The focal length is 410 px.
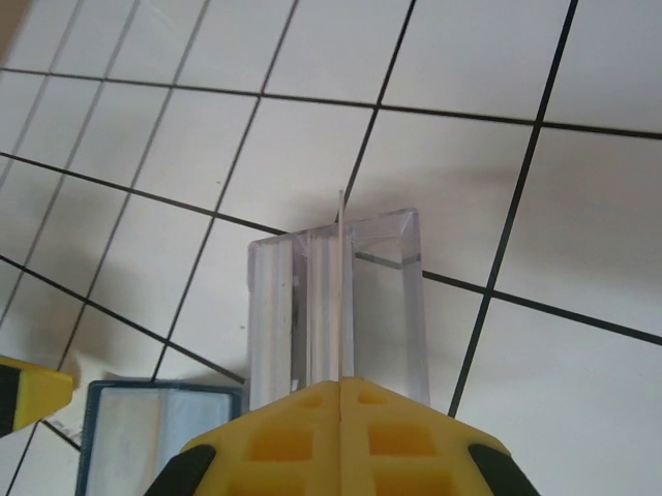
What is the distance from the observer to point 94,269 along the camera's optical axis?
1.132 ft

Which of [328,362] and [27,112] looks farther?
[27,112]

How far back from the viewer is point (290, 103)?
30.2 cm

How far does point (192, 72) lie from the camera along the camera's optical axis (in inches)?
13.89

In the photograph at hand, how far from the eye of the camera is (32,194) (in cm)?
40.7

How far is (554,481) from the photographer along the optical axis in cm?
18.8

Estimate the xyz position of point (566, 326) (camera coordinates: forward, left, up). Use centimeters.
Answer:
(20.1, -11.7, -3.7)

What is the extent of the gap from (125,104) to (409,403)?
40.4 cm

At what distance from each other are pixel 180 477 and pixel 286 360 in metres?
0.130

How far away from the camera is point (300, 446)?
0.237 ft

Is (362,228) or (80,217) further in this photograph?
(80,217)

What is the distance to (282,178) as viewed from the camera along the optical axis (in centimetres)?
28.9

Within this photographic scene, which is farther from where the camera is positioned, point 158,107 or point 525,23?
point 158,107

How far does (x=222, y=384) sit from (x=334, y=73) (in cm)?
22.9

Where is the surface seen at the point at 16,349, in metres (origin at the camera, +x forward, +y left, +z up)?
(0.361, 0.281, -0.087)

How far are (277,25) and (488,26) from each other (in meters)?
0.164

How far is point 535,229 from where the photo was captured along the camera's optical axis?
216 millimetres
